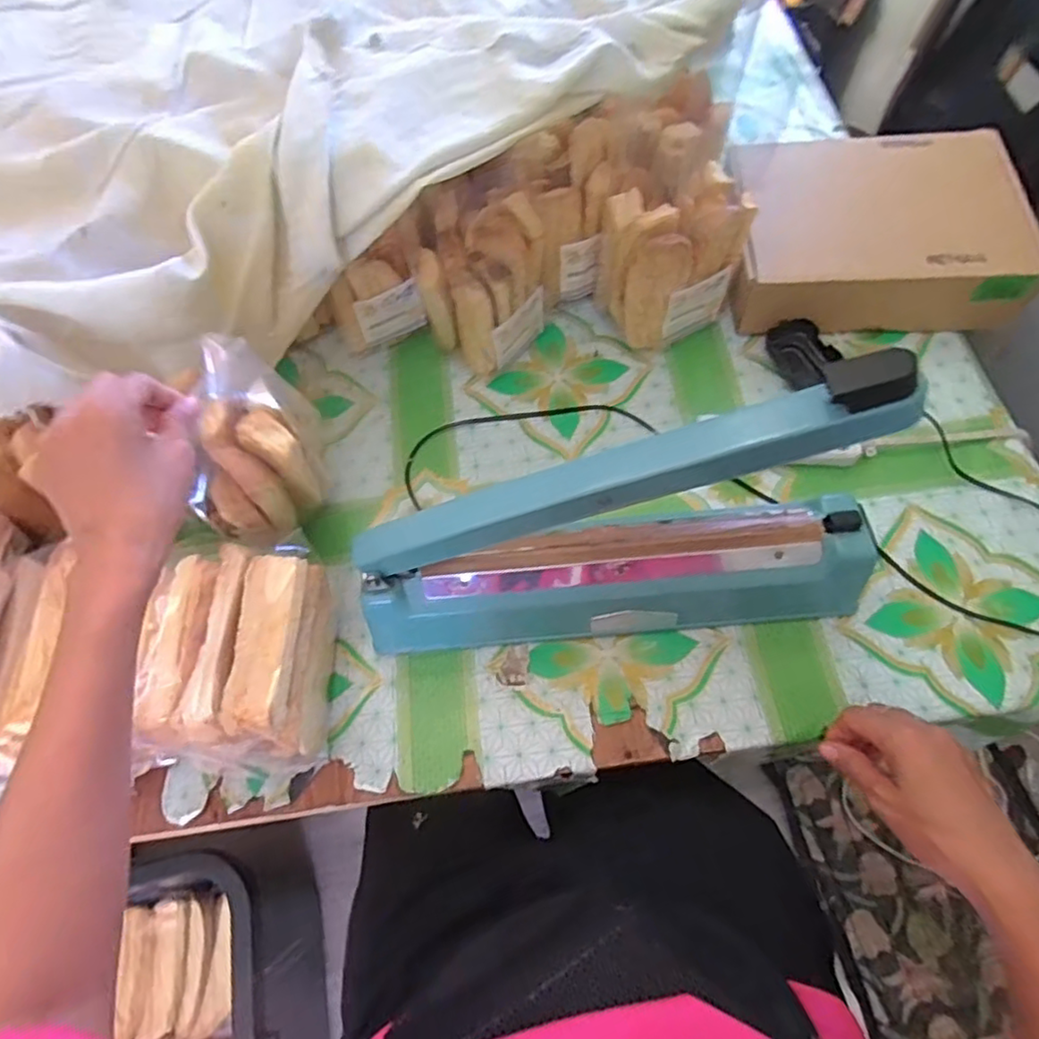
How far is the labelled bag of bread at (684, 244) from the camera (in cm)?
60.8
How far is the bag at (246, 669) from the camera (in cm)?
47.7
